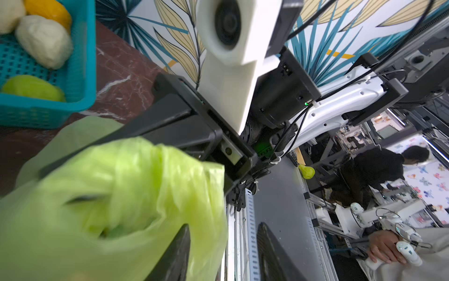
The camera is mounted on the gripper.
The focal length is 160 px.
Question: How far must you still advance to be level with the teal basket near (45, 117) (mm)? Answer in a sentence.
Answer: The teal basket near (45, 117) lies ahead of the gripper tips, along the gripper axis, by 164 millimeters.

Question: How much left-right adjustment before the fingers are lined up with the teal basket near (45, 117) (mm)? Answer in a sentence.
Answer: Measured left/right from the fingertips, the teal basket near (45, 117) sits 270 millimeters to the left.

